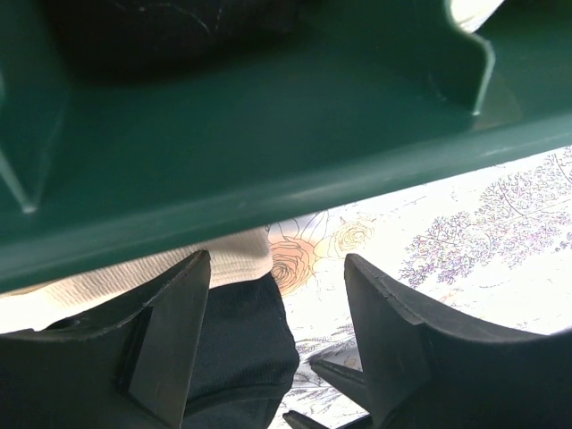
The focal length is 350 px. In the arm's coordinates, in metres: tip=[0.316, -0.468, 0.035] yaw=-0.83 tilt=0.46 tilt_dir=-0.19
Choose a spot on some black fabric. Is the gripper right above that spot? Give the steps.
Black fabric: pixel (247, 357)
Where the gripper would land: (271, 252)
Gap right in the picture ~ -0.014 m
Gap up in the picture ~ -0.077 m
Picture right, in the arm's axes = (cos(yaw), sin(yaw)) = (cos(-0.83), sin(-0.83)) = (0.675, -0.738)
Picture up, in the arm's axes = (-sin(yaw), cos(yaw)) = (0.738, 0.675)
Move = gap right * picture right + gap up * picture up = -0.014 * (0.675, -0.738) + (-0.077) * (0.738, 0.675) = (-0.066, -0.042) m
Goal = tip + move = (0.316, -0.468) + (-0.066, -0.042) = (0.250, -0.510) m
Length of the move = sqrt((-0.066)**2 + (-0.042)**2) = 0.078 m
Lined up (within 0.02 m)? 0.078 >= 0.02, so no
